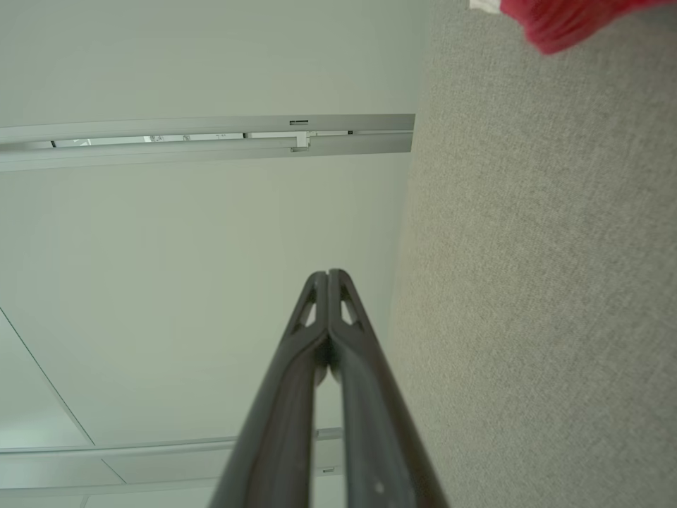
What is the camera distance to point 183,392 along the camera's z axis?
3.226 ft

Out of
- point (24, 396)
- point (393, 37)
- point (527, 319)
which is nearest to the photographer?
point (527, 319)

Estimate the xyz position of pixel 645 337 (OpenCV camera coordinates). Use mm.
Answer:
(115, 31, 134)

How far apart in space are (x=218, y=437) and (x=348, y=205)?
908 mm

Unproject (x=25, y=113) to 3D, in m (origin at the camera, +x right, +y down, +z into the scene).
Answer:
(-0.565, -0.253, 0.574)

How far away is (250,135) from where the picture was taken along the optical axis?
2.133ft

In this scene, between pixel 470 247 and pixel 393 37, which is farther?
pixel 393 37

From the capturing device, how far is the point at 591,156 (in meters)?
0.15

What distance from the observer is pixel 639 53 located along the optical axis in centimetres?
12.8

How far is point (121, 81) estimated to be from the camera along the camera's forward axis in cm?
56.8

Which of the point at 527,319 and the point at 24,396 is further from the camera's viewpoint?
the point at 24,396

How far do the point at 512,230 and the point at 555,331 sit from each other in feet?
0.20

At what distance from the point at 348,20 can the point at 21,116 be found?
0.60 metres

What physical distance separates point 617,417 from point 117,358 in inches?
40.63

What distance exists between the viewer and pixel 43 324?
0.79 m

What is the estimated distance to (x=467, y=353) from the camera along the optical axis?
26.3 cm

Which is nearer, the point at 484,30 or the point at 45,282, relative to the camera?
the point at 484,30

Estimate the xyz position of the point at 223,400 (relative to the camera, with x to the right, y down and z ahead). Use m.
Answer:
(-0.348, 0.444, 1.031)

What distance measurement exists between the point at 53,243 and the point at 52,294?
0.463 ft

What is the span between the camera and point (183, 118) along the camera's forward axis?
24.23 inches

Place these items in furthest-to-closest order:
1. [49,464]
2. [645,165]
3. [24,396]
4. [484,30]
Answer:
[49,464], [24,396], [484,30], [645,165]

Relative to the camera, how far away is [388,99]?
0.65m

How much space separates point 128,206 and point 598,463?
2.538 feet
